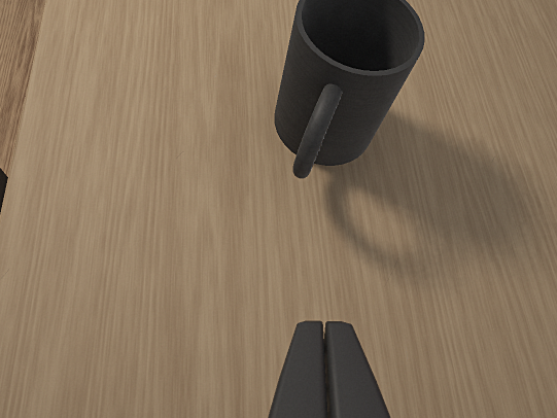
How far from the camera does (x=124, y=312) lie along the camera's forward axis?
245 millimetres

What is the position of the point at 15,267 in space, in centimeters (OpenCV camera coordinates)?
(-13.8, 3.1, 24.8)

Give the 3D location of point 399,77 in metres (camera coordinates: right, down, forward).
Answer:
(0.062, -0.067, 0.230)

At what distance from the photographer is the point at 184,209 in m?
0.273

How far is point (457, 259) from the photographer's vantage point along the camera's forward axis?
0.930 feet

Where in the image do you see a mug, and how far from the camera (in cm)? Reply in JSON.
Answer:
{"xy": [352, 39], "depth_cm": 28.4}

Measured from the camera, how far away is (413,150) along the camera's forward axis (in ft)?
1.029

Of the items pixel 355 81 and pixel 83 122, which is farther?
pixel 83 122

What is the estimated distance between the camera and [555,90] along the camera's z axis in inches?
14.07

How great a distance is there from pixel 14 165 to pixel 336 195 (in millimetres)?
192

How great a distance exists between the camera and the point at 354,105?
0.241 meters

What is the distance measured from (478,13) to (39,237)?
37.5cm

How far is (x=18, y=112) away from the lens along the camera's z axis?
123.9 centimetres

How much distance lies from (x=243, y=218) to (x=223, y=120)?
0.071 meters

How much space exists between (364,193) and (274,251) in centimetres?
7.2

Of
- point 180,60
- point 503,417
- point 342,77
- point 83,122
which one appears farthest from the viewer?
point 180,60

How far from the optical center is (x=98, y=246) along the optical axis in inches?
10.15

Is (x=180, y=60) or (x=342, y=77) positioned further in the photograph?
(x=180, y=60)
